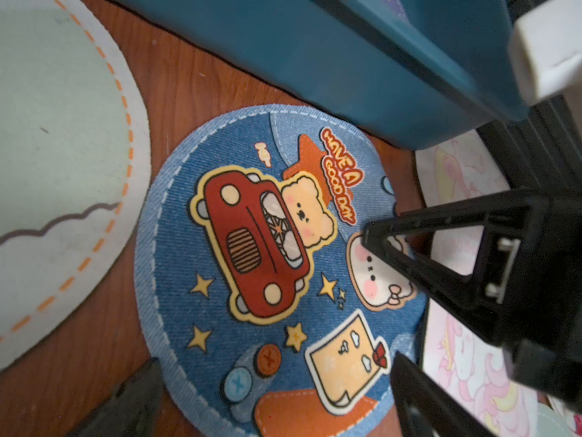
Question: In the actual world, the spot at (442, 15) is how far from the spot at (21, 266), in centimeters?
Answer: 34.5 cm.

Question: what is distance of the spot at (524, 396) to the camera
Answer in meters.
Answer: 0.227 m.

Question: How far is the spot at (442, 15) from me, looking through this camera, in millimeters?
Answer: 242 mm.

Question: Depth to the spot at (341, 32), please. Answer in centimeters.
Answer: 11.3 cm.

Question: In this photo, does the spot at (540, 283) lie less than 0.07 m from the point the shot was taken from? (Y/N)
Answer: N.

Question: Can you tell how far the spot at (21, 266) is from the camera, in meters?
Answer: 0.078 m.

